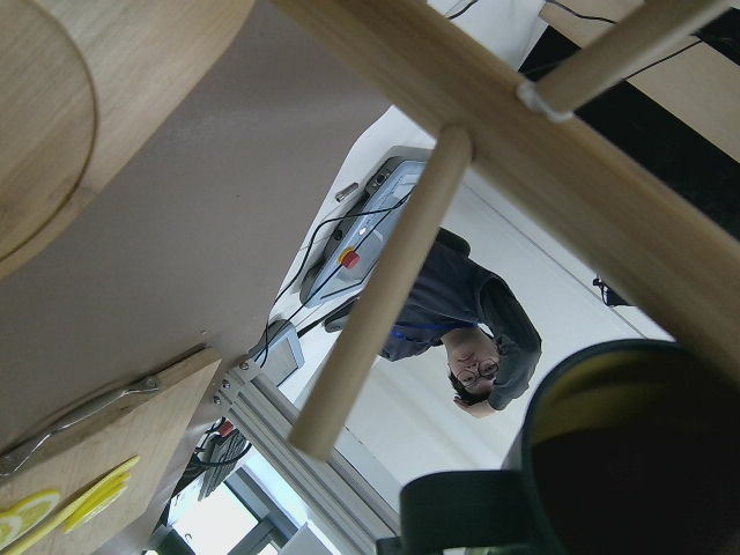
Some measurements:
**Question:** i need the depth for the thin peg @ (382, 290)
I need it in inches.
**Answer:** 4.6

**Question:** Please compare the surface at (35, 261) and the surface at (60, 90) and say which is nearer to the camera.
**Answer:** surface at (60, 90)

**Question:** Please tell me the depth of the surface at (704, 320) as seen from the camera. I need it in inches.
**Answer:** 4.4

